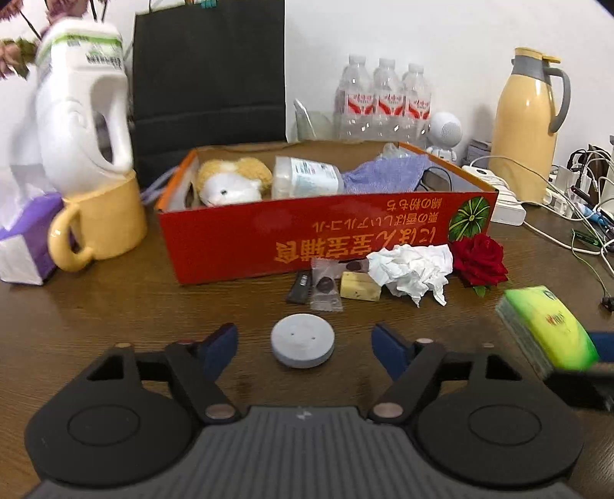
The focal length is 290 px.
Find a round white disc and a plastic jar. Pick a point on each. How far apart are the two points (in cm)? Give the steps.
Round white disc: pixel (302, 340), depth ≈ 17.4 cm
Plastic jar: pixel (305, 179), depth ≈ 32.2 cm
Difference across the image ≈ 14.1 cm
Depth difference = 32.2 − 17.4 = 14.8 cm
Total distance = √(difference across the image² + depth difference²) = √(14.1² + 14.8²) = 20.4 cm
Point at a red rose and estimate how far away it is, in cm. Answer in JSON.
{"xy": [480, 259], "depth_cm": 22.1}
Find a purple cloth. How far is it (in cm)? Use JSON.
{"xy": [384, 175], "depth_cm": 35.3}
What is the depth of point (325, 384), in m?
0.157
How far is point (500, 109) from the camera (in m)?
0.405
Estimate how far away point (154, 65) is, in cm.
32.7
